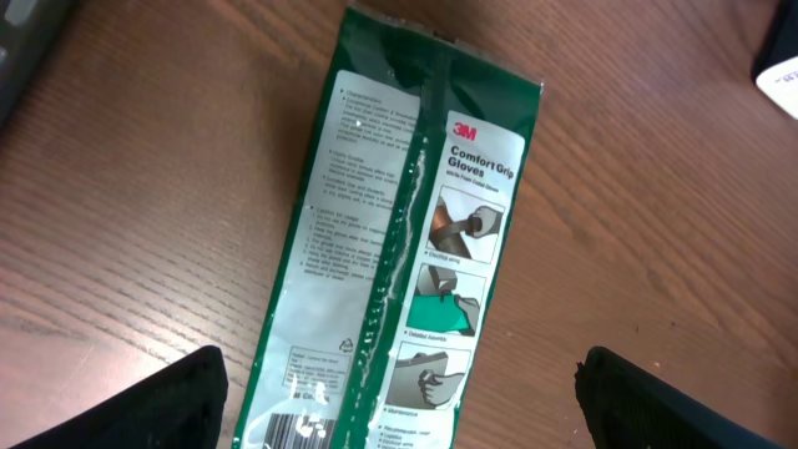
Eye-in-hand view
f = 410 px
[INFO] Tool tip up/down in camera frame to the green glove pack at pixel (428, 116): up
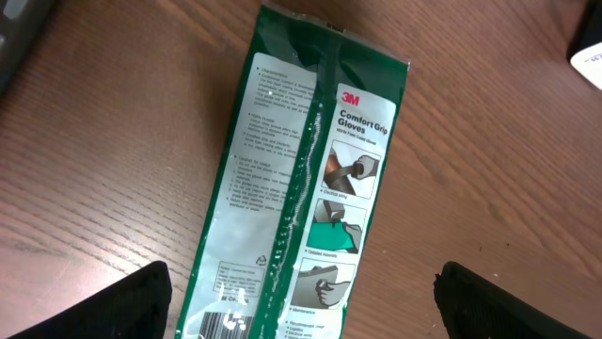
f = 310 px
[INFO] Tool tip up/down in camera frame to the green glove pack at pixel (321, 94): up
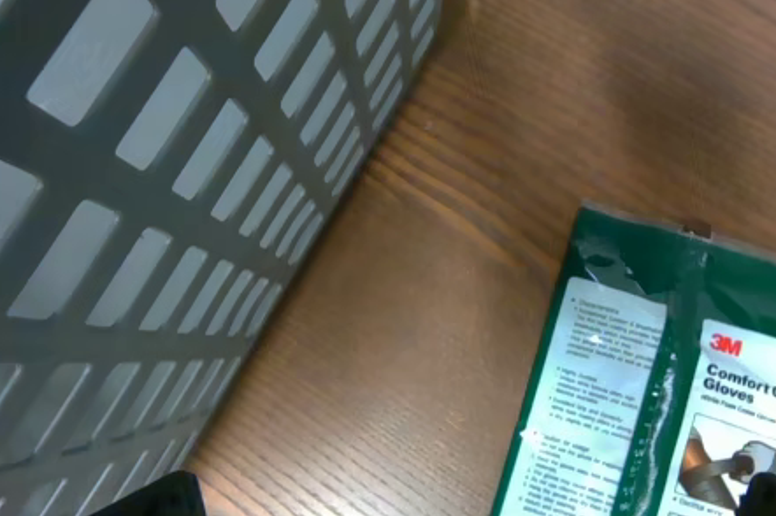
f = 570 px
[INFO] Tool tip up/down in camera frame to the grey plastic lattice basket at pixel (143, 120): up
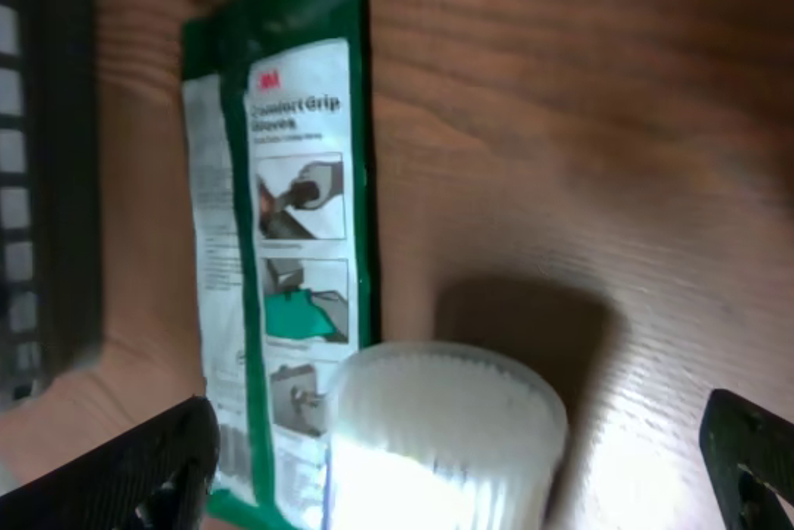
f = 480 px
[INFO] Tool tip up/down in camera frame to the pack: up
